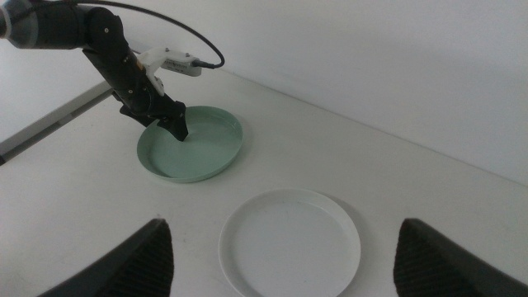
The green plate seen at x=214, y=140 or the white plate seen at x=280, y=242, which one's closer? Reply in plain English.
The white plate sits closer.

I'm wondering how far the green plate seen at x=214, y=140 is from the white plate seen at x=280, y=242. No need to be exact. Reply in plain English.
Estimated: 0.23 m.

